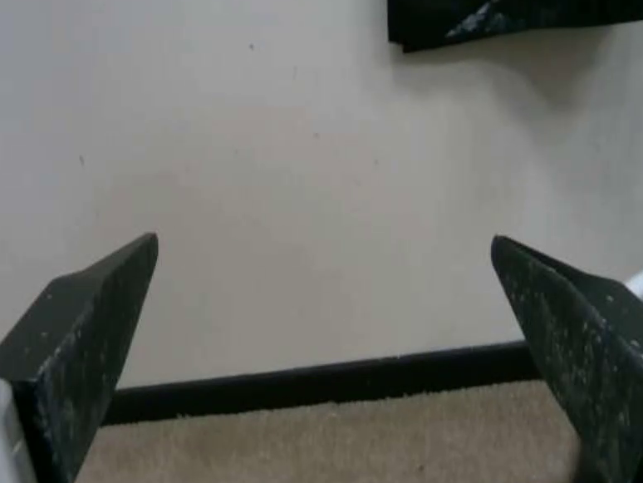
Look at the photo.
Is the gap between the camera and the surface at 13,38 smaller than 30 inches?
yes

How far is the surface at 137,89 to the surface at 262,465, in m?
0.429

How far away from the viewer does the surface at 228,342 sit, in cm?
63.9

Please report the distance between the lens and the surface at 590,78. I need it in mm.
517

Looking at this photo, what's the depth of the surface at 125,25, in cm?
49.1

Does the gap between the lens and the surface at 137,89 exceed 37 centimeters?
yes

